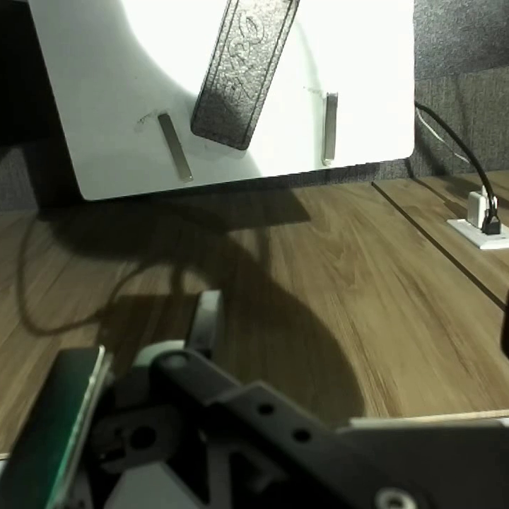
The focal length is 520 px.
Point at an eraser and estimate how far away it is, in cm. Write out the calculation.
Pixel: (246, 71)
Edges: (212, 56), (274, 76)
Apparent size = sqrt((274 - 212)^2 + (76 - 56)^2) = 65 px
Physical size: about 5.1 cm
Distance = focal length * physical size / apparent size = 520 * 5.1 / 65 = 40.8 cm
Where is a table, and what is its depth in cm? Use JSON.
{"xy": [104, 121], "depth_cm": 44.6}
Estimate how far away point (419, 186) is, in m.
1.18
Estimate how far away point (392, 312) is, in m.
0.64
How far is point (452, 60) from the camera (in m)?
0.47
